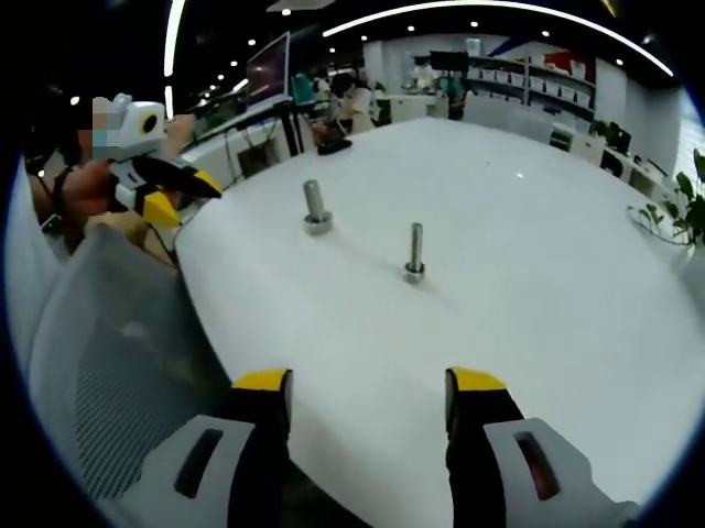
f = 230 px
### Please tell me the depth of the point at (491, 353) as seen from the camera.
Approximately 0.153 m.

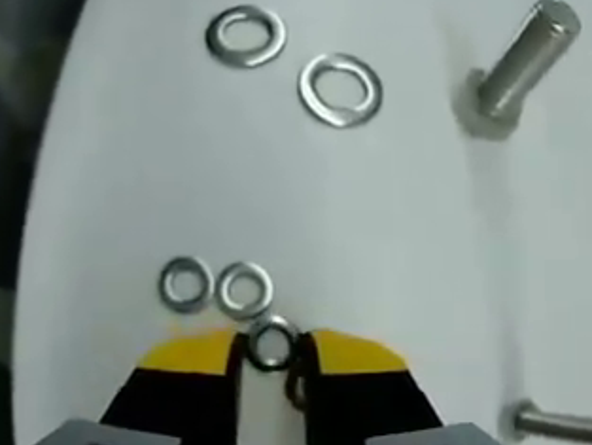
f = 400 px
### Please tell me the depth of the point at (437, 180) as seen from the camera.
Approximately 0.152 m.

